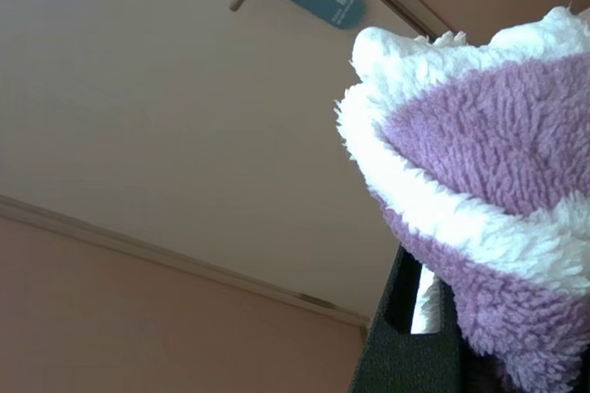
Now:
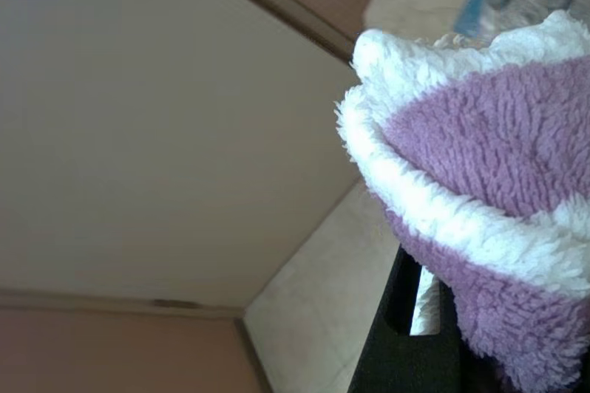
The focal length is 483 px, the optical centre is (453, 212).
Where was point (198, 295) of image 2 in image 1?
[335, 297]
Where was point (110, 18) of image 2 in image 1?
[323, 53]
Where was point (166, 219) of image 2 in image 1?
[325, 225]
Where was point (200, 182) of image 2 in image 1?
[360, 197]
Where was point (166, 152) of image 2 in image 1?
[339, 168]
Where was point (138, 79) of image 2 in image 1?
[332, 104]
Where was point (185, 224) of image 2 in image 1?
[339, 232]
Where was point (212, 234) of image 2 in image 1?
[359, 245]
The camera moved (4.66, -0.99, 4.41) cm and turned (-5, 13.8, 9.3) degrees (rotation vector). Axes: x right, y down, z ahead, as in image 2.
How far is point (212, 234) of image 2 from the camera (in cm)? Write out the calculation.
Match in image 1: (359, 245)
Lens distortion: small
Corrected for the turn = (359, 245) rotated by (5, -13.8, -9.3) degrees = (235, 230)
Parallax in x = 235 - 212 = 23 px
Pixels from centre = 235 - 453 = -218 px
Depth = (focal length * move right - pixels from centre * move ahead) / parallax = (483 * 4.66 - (-218) * 4.41) / 23 = (2250.78 - (-961.38)) / 23 = 3212.16 / 23 = 139.7 cm
